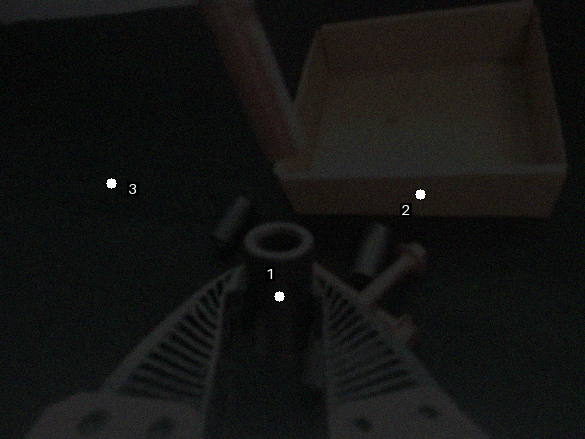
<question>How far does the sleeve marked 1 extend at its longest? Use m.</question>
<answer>About 0.041 m</answer>
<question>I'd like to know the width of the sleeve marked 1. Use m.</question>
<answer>About 0.018 m</answer>
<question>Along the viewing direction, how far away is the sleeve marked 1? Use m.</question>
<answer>About 0.115 m</answer>
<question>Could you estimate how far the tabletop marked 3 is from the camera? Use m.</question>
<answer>About 0.384 m</answer>
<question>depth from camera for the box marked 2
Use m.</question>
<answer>About 0.255 m</answer>
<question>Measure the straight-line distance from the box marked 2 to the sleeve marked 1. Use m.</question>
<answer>About 0.166 m</answer>
